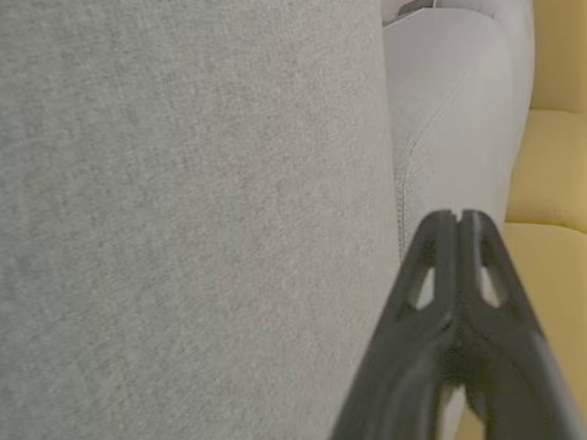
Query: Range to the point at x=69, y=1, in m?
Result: I'd estimate 0.156 m.
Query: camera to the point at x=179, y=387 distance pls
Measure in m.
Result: About 0.201 m.
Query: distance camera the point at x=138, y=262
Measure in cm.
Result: The camera is 18.2 cm from the point at x=138, y=262.
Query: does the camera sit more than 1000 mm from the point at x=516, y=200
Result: Yes.
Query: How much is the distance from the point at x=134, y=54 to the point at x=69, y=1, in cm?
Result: The distance is about 2.3 cm.
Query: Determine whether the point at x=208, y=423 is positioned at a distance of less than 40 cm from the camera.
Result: Yes.
